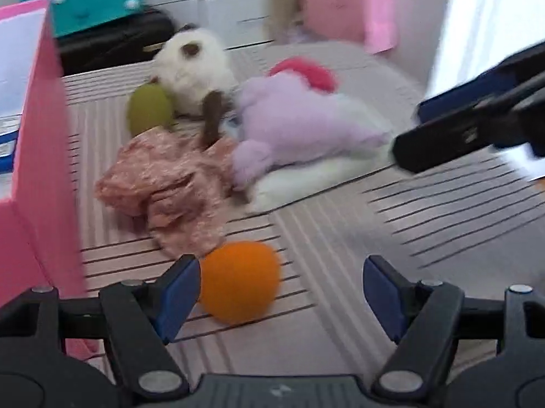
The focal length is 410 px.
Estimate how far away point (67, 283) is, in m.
0.153
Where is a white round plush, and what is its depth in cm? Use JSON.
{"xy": [196, 71], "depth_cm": 31.6}
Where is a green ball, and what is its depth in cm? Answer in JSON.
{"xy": [150, 110], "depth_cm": 29.3}
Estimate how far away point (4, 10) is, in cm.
27.4
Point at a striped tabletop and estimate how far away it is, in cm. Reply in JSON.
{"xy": [441, 203], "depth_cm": 27.3}
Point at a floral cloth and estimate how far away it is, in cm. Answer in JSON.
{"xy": [171, 186], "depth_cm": 20.4}
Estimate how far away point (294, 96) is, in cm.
27.3
